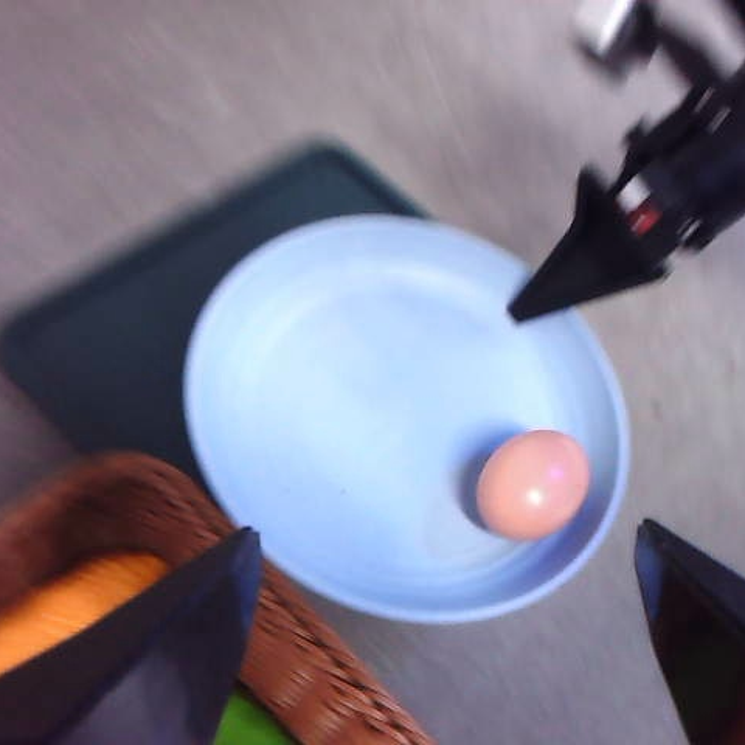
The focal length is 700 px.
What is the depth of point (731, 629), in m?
0.090
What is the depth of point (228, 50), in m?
0.562
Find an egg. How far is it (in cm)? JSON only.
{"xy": [534, 480], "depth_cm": 30.9}
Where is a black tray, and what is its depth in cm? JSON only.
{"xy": [95, 353], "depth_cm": 40.1}
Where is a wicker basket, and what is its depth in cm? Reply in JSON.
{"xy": [123, 500], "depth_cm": 31.9}
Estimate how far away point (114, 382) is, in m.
0.394
